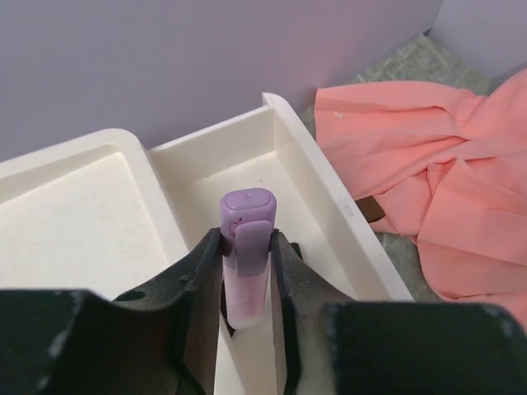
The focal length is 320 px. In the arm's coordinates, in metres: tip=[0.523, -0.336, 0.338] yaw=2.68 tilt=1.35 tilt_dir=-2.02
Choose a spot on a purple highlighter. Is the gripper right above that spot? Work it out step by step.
Purple highlighter: at (247, 206)
Going straight down, the gripper lands at: (249, 237)
Error right in the picture ~ 0.002 m
Error up in the picture ~ 0.005 m
Picture right, in the arm's axes = (cos(yaw), sin(yaw)) = (cos(2.68), sin(2.68)) = (-0.895, 0.445)
Picture up, in the arm's axes = (-sin(yaw), cos(yaw)) = (-0.445, -0.895)
Move = error right * picture right + error up * picture up = 0.002 * (-0.895, 0.445) + 0.005 * (-0.445, -0.895) = (-0.004, -0.004) m
Goal = tip + move = (0.523, -0.336) + (-0.004, -0.004) = (0.519, -0.340) m
Distance to move = sqrt((-0.004)**2 + (-0.004)**2) = 0.006 m
Lined up (within 0.02 m)? 0.006 < 0.02, so yes
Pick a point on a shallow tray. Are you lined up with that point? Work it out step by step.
Shallow tray: at (74, 218)
Going straight down, the gripper lands at: (249, 237)
Error right in the picture ~ -0.139 m
Error up in the picture ~ 0.041 m
Picture right, in the arm's axes = (cos(yaw), sin(yaw)) = (cos(2.68), sin(2.68)) = (-0.895, 0.445)
Picture up, in the arm's axes = (-sin(yaw), cos(yaw)) = (-0.445, -0.895)
Move = error right * picture right + error up * picture up = -0.139 * (-0.895, 0.445) + 0.041 * (-0.445, -0.895) = (0.106, -0.099) m
Goal = tip + move = (0.523, -0.336) + (0.106, -0.099) = (0.629, -0.435) m
Distance to move = sqrt(0.106**2 + (-0.099)**2) = 0.145 m
Lined up (within 0.02 m)? 0.145 >= 0.02, so no
